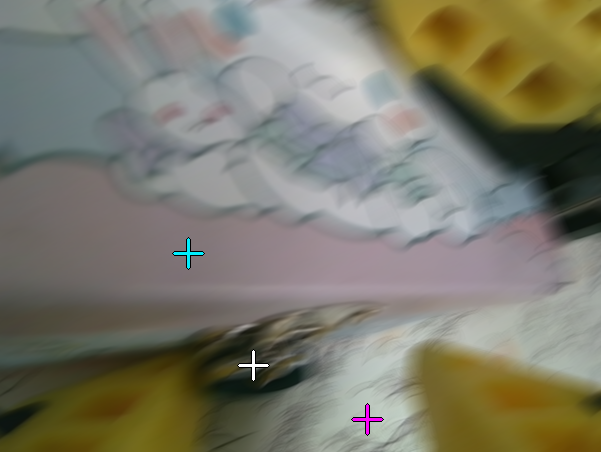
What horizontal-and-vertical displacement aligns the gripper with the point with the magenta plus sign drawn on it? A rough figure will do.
Right: 2cm and down: 5cm
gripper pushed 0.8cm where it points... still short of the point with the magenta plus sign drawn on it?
Yes
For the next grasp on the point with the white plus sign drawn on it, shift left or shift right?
Left
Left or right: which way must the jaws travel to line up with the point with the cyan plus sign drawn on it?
Left
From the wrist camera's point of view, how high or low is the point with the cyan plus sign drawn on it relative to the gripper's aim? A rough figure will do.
Up: 5cm
